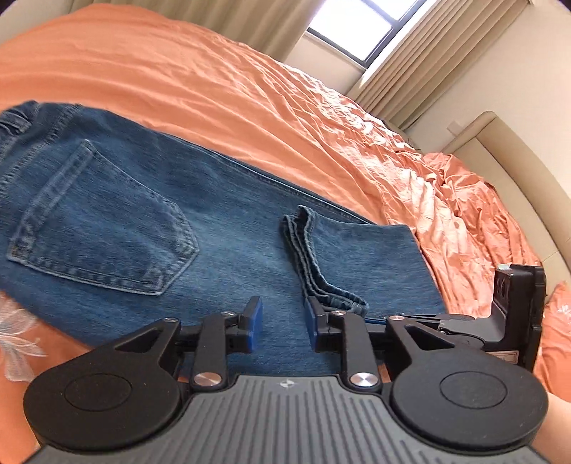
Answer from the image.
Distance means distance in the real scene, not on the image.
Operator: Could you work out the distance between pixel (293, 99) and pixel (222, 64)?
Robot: 8.4 inches
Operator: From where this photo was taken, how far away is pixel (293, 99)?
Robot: 25.8 inches
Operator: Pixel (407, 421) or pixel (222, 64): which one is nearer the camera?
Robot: pixel (407, 421)
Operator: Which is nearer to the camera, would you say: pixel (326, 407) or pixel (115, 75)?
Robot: pixel (326, 407)
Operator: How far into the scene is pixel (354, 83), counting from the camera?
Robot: 64.7 inches
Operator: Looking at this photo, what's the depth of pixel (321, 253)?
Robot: 12.2 inches
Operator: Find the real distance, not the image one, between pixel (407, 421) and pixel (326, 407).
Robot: 0.7 inches
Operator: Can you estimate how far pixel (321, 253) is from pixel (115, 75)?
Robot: 15.9 inches
